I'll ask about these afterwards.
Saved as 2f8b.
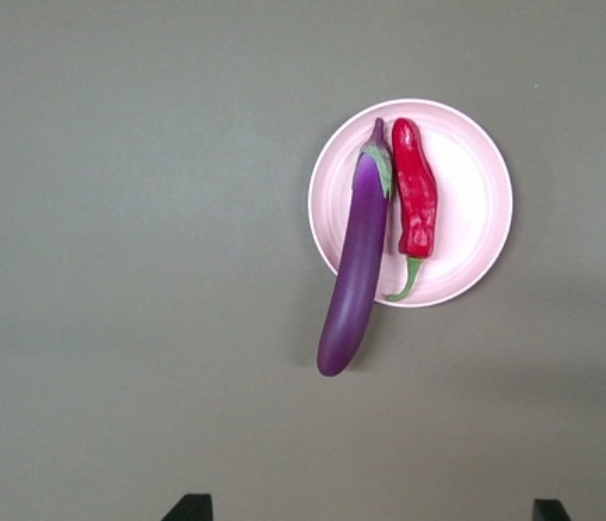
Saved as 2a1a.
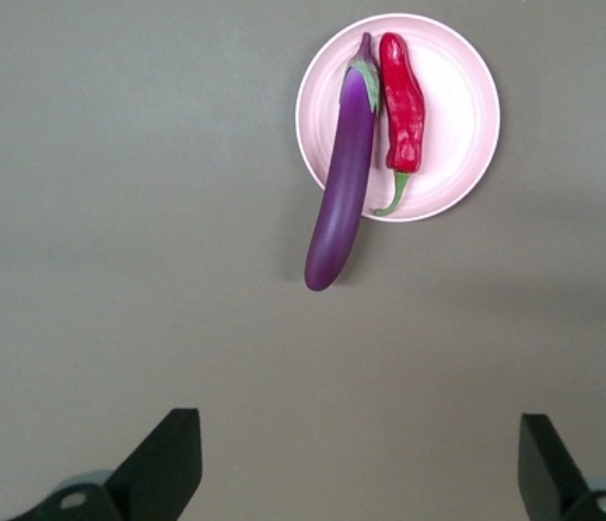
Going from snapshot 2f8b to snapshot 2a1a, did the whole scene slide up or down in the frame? up
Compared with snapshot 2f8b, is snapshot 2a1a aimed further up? no
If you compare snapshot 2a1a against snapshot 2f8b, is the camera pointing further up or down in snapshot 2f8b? up
